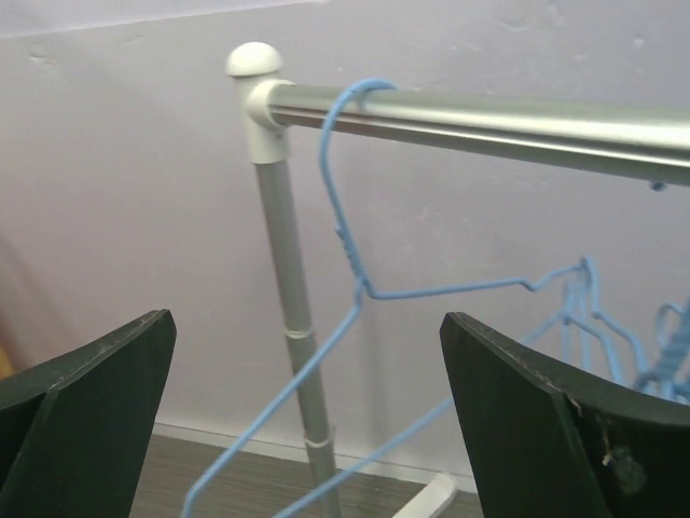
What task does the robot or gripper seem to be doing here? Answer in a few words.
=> Handling hangers on a clothes rack
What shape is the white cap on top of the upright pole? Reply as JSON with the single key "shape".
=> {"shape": "dome"}
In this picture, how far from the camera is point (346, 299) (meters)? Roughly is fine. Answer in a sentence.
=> Looking through the camera, point (346, 299) is about 0.55 meters away.
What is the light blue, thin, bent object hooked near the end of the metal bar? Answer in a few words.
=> A clothes hanger
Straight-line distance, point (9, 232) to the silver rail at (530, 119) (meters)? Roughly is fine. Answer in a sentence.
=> The distance from point (9, 232) to the silver rail at (530, 119) is 0.71 meters.
